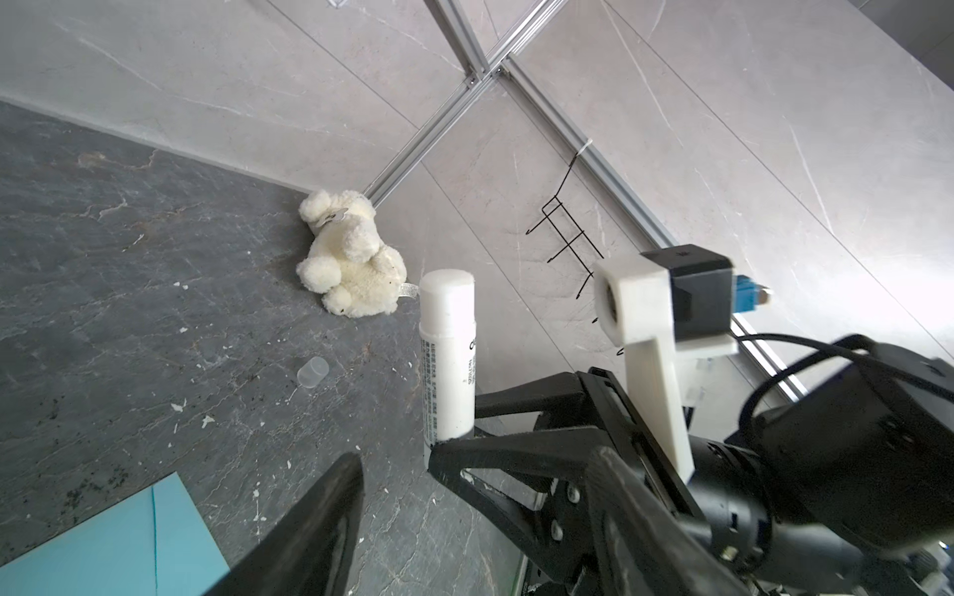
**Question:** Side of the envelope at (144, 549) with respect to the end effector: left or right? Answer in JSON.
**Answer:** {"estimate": "left"}

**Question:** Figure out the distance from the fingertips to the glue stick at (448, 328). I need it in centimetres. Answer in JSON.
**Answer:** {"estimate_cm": 5.5}

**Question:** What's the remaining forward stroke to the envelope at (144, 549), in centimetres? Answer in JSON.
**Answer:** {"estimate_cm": 6.2}

